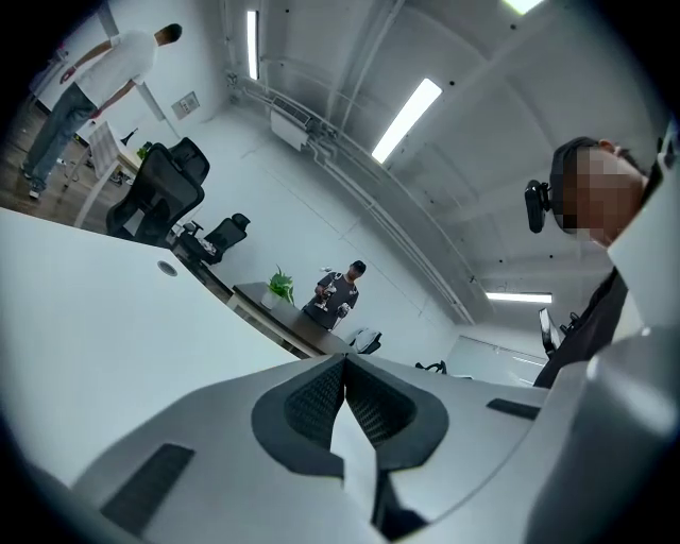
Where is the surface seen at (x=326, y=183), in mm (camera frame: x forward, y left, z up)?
(2958, 321, 1805)

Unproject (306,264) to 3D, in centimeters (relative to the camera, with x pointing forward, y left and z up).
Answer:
(274.9, 63.1, 16.0)

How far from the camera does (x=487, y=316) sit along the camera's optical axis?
3.074 m

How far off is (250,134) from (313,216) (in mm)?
2473

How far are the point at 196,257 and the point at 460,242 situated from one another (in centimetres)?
474.2

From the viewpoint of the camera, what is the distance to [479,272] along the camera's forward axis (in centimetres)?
323.5

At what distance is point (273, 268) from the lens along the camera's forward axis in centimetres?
258.7

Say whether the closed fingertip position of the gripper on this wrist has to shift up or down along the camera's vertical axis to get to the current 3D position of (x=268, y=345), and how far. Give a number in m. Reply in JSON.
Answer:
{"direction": "down", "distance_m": 0.182}

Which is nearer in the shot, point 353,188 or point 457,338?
point 353,188

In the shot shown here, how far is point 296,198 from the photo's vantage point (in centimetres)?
277.5

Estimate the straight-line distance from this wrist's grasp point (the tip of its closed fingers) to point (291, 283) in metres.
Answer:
0.857

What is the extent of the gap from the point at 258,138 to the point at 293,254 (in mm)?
2726

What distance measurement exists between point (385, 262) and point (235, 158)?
12.198ft

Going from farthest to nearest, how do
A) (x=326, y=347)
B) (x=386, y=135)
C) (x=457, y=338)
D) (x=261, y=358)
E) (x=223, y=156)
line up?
1. (x=457, y=338)
2. (x=223, y=156)
3. (x=386, y=135)
4. (x=326, y=347)
5. (x=261, y=358)

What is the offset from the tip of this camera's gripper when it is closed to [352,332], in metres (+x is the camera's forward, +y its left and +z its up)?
(2.772, -0.168, -1.045)

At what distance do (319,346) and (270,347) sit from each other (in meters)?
0.497

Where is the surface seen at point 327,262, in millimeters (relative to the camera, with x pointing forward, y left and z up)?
(2851, 268, 183)

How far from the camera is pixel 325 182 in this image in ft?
9.687

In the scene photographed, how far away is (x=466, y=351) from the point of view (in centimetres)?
298.9

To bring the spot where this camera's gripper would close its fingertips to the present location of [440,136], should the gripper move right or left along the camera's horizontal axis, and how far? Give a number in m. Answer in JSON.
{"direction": "right", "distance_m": 1.438}

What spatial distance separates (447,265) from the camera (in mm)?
3307

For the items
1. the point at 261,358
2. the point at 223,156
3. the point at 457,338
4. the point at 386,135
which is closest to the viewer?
the point at 261,358

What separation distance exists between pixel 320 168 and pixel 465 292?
4.436 m

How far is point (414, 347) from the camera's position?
3241 mm

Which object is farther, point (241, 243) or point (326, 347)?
point (241, 243)

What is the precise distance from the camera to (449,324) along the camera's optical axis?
361.1 cm
